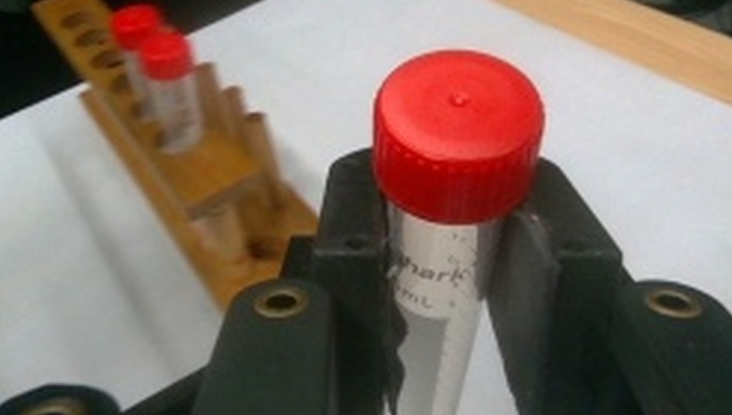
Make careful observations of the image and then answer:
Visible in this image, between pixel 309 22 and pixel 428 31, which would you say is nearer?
pixel 428 31

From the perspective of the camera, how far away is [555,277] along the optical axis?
0.071 metres

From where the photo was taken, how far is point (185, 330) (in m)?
0.318

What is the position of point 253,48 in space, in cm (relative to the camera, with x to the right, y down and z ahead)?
(-8.6, -12.2, 48.9)

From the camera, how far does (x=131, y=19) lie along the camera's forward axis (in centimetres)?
26.7

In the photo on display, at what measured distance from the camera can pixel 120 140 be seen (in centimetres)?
41.0

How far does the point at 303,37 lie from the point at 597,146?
0.239 m

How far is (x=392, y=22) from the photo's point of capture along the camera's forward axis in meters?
0.491

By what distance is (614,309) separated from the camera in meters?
0.072

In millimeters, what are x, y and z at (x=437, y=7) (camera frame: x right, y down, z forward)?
(56, -158, 499)

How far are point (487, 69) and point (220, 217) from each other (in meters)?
0.227

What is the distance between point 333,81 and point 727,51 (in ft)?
0.918

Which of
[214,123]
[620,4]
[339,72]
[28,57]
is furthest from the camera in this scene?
[28,57]

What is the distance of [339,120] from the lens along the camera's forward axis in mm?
417

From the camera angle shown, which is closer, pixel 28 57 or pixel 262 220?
pixel 262 220

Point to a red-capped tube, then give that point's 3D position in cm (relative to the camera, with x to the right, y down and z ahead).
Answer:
(446,244), at (0.9, 0.4, 7.3)

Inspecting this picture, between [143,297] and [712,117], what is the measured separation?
1.100 feet

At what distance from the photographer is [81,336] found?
1.060 feet
